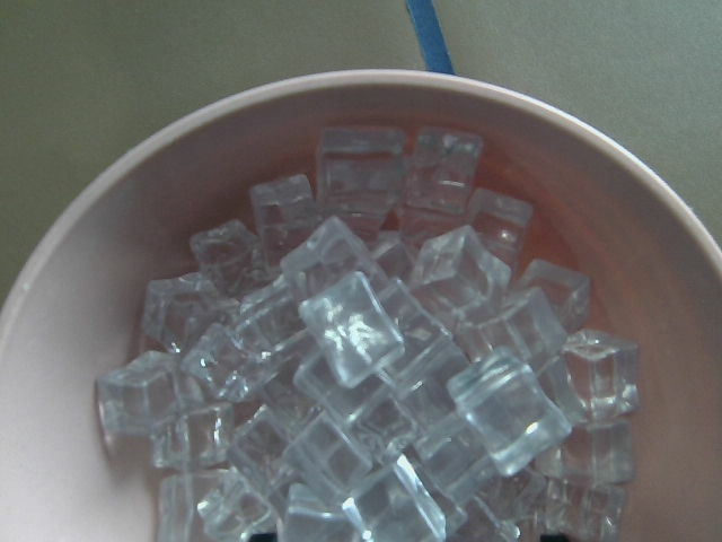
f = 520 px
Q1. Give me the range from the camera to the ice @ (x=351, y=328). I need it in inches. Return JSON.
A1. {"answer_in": 6.2}

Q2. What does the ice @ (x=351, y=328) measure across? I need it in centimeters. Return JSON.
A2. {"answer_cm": 2.3}

